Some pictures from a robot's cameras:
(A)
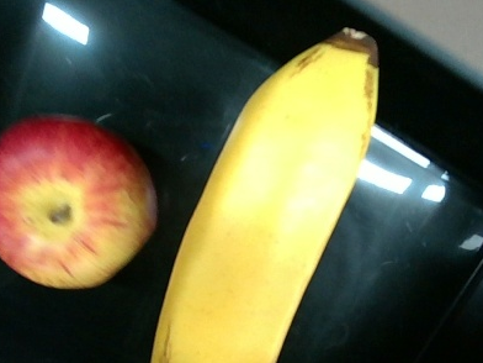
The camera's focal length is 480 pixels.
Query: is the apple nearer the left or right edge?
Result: left
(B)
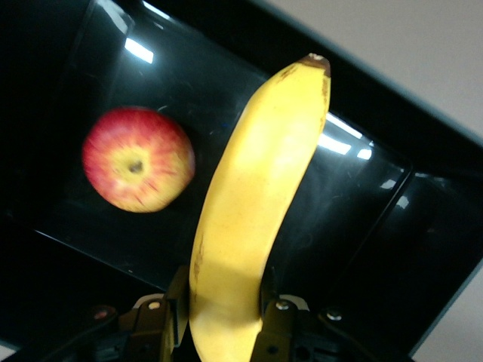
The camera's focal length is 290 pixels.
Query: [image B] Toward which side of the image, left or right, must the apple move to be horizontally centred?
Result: right
